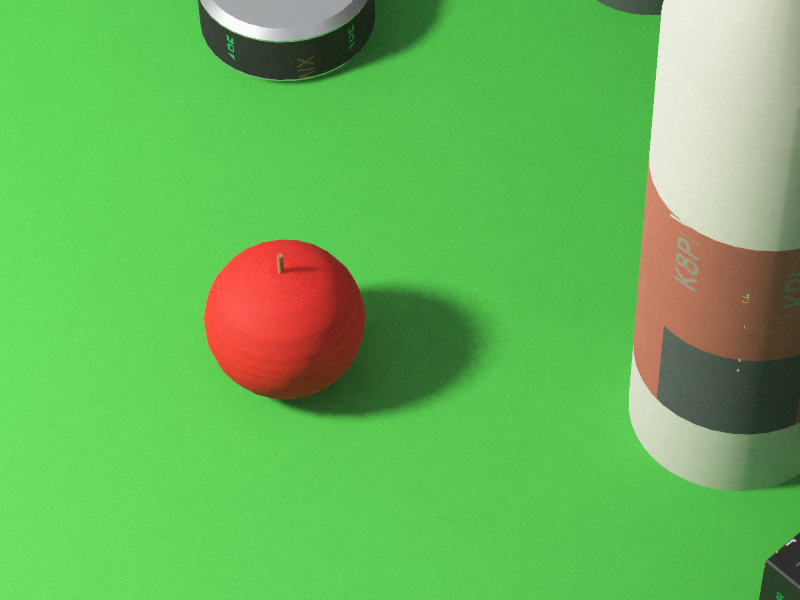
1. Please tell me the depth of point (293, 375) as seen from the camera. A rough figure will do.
about 110 centimeters
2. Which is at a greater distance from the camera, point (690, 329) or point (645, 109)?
point (645, 109)
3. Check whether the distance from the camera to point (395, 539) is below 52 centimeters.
no
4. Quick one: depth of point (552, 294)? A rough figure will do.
about 117 centimeters
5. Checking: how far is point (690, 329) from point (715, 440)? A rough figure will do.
about 7 centimeters
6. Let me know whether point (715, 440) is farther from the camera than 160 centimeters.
no
